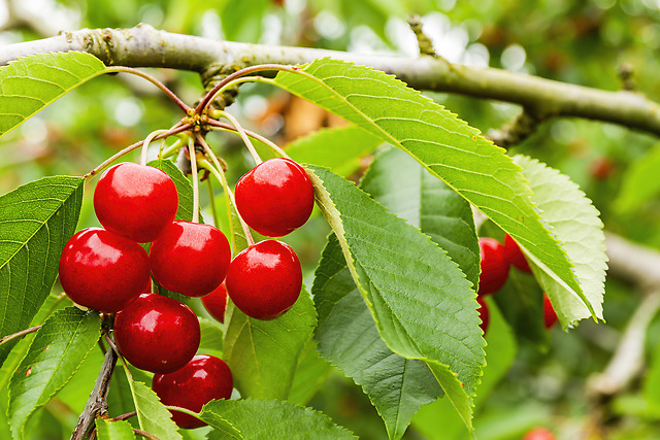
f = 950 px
The width of the glossy red cherry near column 103, row 270 is 2.2 centimetres.
As far as I can tell, the glossy red cherry near column 103, row 270 is 22.3 centimetres from the camera.
